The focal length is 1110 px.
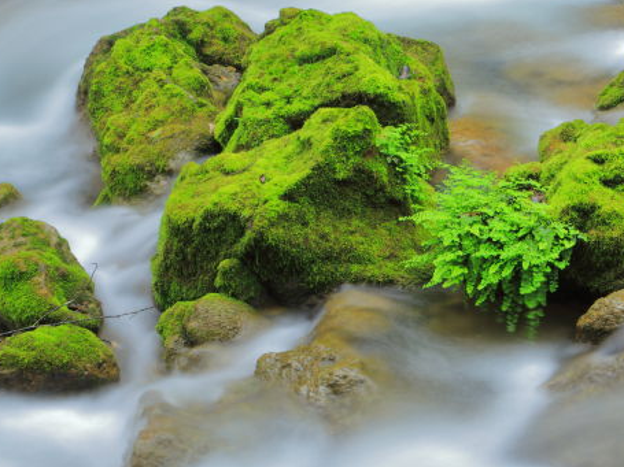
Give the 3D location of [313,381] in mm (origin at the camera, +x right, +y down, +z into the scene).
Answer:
(11, 882, 6651)

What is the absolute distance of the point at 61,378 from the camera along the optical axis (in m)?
7.31

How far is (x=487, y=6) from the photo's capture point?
13.6 meters

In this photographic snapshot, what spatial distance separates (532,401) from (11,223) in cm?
441

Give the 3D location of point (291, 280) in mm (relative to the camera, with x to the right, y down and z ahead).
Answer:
(-139, 321, 7711)

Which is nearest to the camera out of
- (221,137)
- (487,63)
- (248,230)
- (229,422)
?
(229,422)

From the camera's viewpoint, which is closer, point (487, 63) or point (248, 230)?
point (248, 230)

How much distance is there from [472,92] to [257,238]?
4345 mm

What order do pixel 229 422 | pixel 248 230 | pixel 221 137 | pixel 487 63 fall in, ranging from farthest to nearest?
pixel 487 63
pixel 221 137
pixel 248 230
pixel 229 422

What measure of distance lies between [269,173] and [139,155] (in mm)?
2332

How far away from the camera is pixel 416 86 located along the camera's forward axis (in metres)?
9.40

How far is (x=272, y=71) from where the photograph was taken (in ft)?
31.2

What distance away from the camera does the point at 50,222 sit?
33.7 feet

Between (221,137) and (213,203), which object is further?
(221,137)

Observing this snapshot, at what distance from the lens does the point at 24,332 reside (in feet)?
25.2

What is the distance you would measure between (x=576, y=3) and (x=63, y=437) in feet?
29.0

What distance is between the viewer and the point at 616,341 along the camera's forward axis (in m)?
6.65

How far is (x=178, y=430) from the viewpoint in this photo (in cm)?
639

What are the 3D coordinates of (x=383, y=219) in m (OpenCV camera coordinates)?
(0.51, -0.10, 7.98)

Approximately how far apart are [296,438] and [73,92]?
692cm

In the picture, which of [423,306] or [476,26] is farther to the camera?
[476,26]

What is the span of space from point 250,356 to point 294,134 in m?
1.93

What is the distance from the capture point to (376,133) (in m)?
8.04
